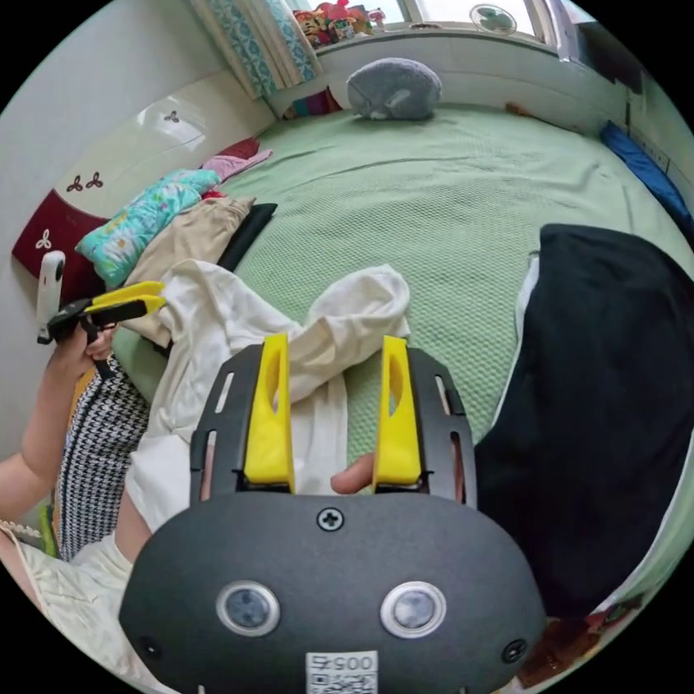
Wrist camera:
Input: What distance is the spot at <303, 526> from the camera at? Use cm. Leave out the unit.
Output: 4.3
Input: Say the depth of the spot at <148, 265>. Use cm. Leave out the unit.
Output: 45.6
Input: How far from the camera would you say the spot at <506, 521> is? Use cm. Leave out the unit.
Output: 13.6
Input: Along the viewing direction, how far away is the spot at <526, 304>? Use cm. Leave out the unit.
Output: 25.1
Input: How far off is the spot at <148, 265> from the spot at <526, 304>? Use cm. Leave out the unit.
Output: 82.2
